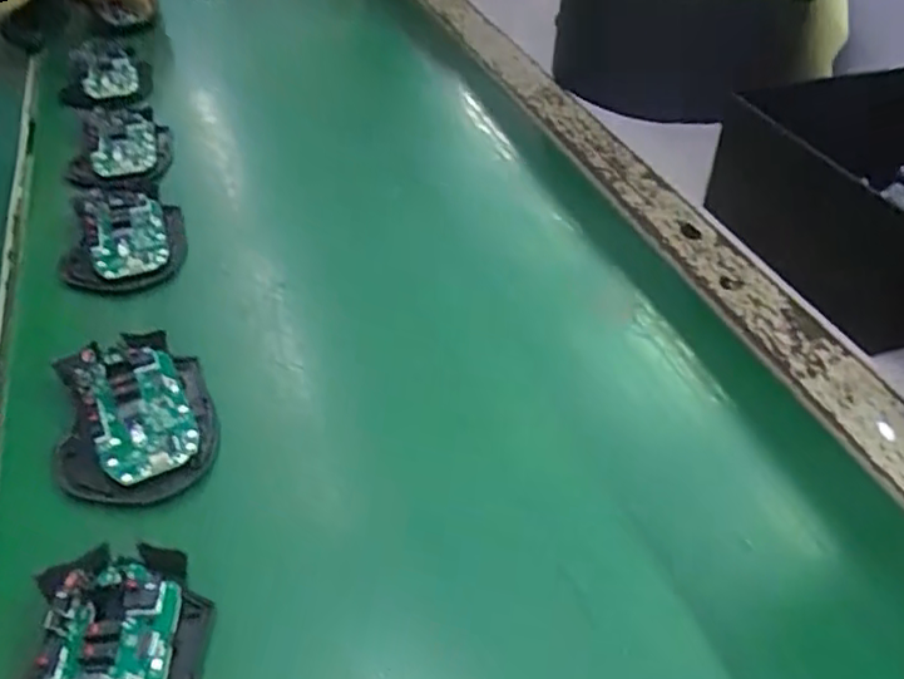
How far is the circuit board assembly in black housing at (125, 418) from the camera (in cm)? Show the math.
Endpoints: (135, 333), (135, 506)
True size: about 9.0 cm
Apparent size = 506 - 333 = 173 px
Focal length: about 760 px
Distance = focal length * true size / apparent size = 760 * 9.0 / 173 = 39.5 cm
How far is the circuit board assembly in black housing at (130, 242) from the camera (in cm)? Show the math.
Endpoints: (62, 257), (186, 257)
True size: about 8.5 cm
Apparent size = 186 - 62 = 124 px
Distance = focal length * true size / apparent size = 760 * 8.5 / 124 = 52.1 cm
